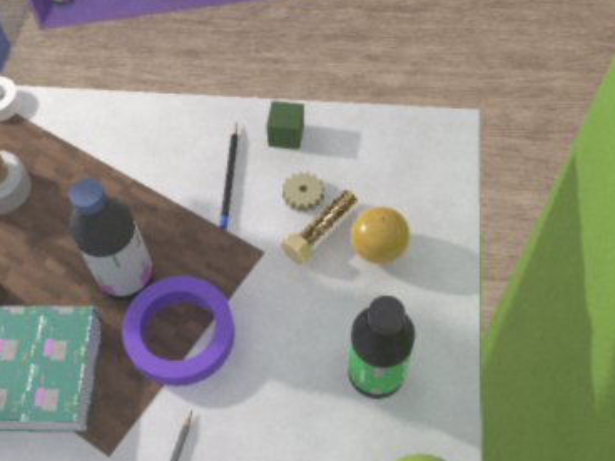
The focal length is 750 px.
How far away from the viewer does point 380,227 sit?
29.73 inches

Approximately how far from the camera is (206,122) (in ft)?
2.954

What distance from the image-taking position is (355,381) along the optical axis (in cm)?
70.9

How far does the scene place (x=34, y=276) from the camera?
0.795 meters

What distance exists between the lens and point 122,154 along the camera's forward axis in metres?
0.879

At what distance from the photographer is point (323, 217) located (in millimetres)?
799

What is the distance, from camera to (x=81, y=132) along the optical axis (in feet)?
2.944

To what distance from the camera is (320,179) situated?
838 millimetres

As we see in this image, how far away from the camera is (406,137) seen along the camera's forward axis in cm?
88.2
